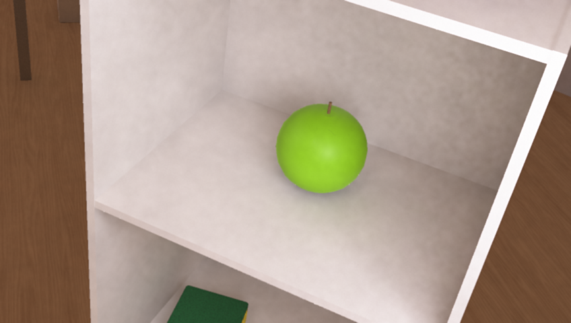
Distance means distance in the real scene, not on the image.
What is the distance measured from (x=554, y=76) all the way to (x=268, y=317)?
50.7 centimetres

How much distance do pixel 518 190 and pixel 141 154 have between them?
2385 millimetres

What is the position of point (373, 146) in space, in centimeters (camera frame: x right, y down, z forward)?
(8.2, -1.4, 69.3)

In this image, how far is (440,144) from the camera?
0.66 m

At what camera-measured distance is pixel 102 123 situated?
55.2cm

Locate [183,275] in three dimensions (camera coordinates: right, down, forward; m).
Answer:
(-0.113, 0.126, 0.825)

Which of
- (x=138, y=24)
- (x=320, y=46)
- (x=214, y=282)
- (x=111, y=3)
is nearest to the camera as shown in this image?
(x=111, y=3)

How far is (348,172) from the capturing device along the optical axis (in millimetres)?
594

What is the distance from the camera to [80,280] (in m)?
2.15

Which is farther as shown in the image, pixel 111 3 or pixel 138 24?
pixel 138 24

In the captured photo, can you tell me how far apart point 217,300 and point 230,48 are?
265mm

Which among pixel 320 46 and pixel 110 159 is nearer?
pixel 110 159

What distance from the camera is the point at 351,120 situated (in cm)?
60.2

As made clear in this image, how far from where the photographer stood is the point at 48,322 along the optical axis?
2.02 meters

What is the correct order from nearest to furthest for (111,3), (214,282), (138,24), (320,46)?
(111,3) < (138,24) < (320,46) < (214,282)

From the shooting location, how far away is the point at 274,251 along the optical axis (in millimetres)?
562

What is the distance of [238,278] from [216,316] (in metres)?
0.09

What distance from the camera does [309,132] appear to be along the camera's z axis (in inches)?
23.02

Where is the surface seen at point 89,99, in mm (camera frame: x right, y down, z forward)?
(-138, -44, 527)

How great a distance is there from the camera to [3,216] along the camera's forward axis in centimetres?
232.1

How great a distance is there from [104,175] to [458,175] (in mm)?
310

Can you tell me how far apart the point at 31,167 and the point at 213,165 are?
80.85 inches

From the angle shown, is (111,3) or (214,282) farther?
(214,282)
